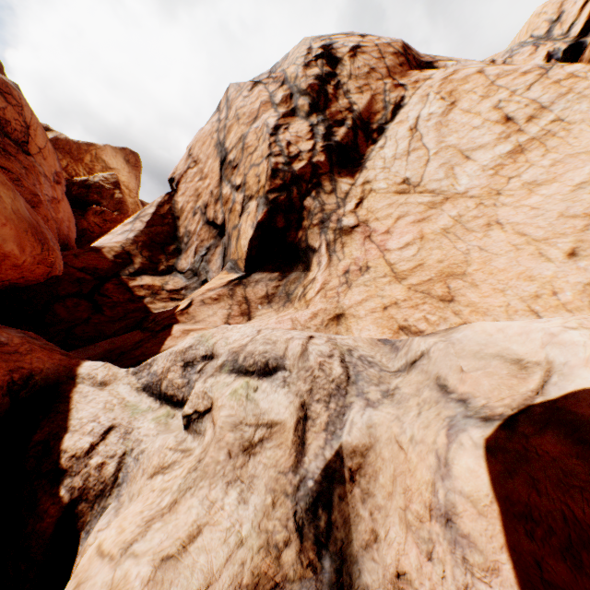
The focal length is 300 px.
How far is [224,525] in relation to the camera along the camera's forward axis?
8.64ft

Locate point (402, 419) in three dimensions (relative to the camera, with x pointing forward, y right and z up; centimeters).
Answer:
(249, 91, -106)

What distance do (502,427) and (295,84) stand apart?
19197 millimetres

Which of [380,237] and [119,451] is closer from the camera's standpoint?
[119,451]

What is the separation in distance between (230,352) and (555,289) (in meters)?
7.64

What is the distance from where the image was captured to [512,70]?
13.3 m

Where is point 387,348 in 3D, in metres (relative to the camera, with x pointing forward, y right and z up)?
(3.84, 1.21, -0.70)

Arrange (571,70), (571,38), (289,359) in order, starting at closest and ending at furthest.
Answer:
(289,359), (571,70), (571,38)

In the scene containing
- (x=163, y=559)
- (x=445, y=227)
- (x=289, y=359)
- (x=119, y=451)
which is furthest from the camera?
(x=445, y=227)

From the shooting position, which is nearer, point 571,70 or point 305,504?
point 305,504

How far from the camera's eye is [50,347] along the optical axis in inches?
264

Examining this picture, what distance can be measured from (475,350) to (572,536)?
1351 millimetres

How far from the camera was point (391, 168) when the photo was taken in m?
13.3

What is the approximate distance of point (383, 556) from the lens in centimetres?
211

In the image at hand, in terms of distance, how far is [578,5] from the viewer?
49.2 ft

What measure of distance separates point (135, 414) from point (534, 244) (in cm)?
1060

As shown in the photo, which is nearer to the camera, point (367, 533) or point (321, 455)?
point (367, 533)

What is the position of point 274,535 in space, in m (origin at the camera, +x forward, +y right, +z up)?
(2.50, -0.18, -2.03)

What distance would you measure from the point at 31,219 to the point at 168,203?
35.3 ft

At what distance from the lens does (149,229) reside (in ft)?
62.5

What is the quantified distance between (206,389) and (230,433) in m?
1.30

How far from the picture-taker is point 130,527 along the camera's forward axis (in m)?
2.75

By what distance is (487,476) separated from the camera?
1.52 m
